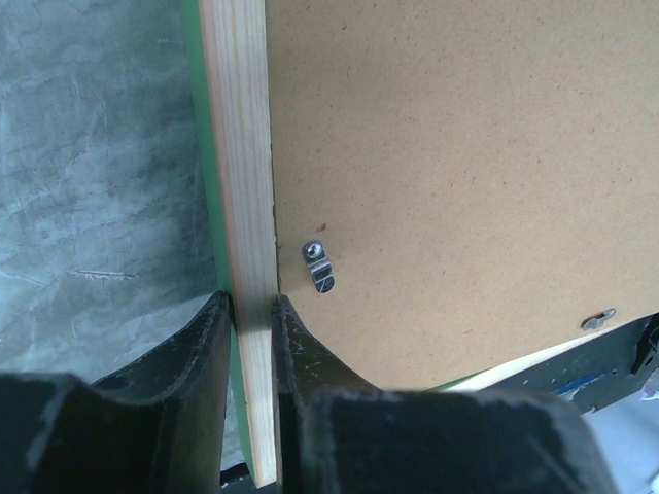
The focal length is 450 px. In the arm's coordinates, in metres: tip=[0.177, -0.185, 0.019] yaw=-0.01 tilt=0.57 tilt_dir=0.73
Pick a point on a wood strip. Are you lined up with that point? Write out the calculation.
Wood strip: pixel (232, 20)
Going straight down, the gripper lands at: (253, 301)
Offset right in the image ≈ -0.005 m
Offset up in the image ≈ 0.084 m
Image right, in the arm's axes = (cos(yaw), sin(yaw)) = (cos(-0.01), sin(-0.01)) = (1.000, -0.010)
Image up, in the arm's axes = (-sin(yaw), cos(yaw)) = (0.010, 1.000)
Move = offset right × image right + offset up × image up = -0.005 × (1.000, -0.010) + 0.084 × (0.010, 1.000) = (-0.004, 0.084) m
Goal = tip + move = (0.177, -0.185) + (-0.004, 0.084) = (0.173, -0.101) m
Distance to move = √((-0.004)² + 0.084²) = 0.084 m
Lined up (within 0.02 m)? 0.084 ≥ 0.02, so no
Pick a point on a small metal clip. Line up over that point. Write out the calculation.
Small metal clip: pixel (316, 259)
Going straight down, the gripper lands at: (253, 301)
Offset right in the image ≈ 0.025 m
Offset up in the image ≈ 0.009 m
Image right, in the arm's axes = (cos(yaw), sin(yaw)) = (cos(-0.01), sin(-0.01)) = (1.000, -0.010)
Image up, in the arm's axes = (-sin(yaw), cos(yaw)) = (0.010, 1.000)
Move = offset right × image right + offset up × image up = 0.025 × (1.000, -0.010) + 0.009 × (0.010, 1.000) = (0.025, 0.009) m
Goal = tip + move = (0.177, -0.185) + (0.025, 0.009) = (0.202, -0.176) m
Distance to move = √(0.025² + 0.009²) = 0.027 m
Lined up before moving (within 0.02 m)? 0.027 ≥ 0.02, so no
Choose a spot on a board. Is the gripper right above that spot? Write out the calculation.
Board: pixel (489, 126)
Going straight down, the gripper lands at: (253, 301)
Offset right in the image ≈ 0.088 m
Offset up in the image ≈ 0.051 m
Image right, in the arm's axes = (cos(yaw), sin(yaw)) = (cos(-0.01), sin(-0.01)) = (1.000, -0.010)
Image up, in the arm's axes = (-sin(yaw), cos(yaw)) = (0.010, 1.000)
Move = offset right × image right + offset up × image up = 0.088 × (1.000, -0.010) + 0.051 × (0.010, 1.000) = (0.089, 0.050) m
Goal = tip + move = (0.177, -0.185) + (0.089, 0.050) = (0.266, -0.135) m
Distance to move = √(0.089² + 0.050²) = 0.102 m
Lined up (within 0.02 m)? 0.102 ≥ 0.02, so no
